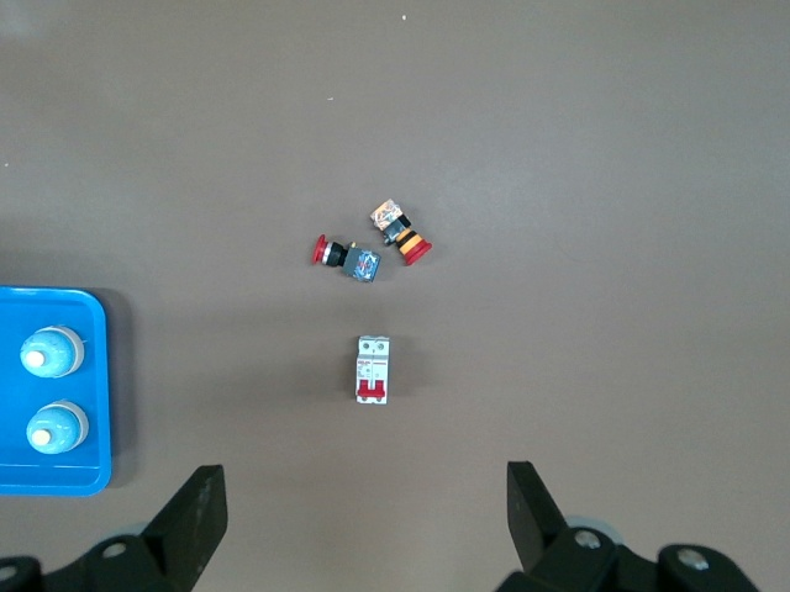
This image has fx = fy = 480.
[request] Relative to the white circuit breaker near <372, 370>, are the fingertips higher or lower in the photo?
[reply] Lower.
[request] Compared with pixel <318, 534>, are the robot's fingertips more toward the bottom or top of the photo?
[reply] Top.
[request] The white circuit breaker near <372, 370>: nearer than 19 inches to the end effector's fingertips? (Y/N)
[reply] Y.
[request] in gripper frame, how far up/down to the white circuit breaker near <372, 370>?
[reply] Down: 2.6 inches.
